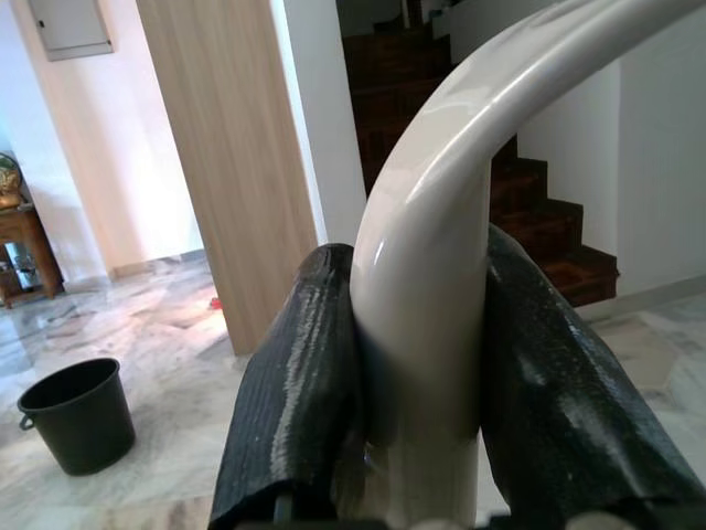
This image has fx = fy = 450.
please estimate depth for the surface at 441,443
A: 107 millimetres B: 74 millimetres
B
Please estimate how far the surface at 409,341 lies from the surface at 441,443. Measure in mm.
22 millimetres.
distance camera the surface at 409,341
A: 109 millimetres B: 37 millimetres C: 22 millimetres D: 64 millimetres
D
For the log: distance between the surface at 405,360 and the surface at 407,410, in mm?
10 millimetres.
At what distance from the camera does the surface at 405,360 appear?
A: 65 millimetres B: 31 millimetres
A
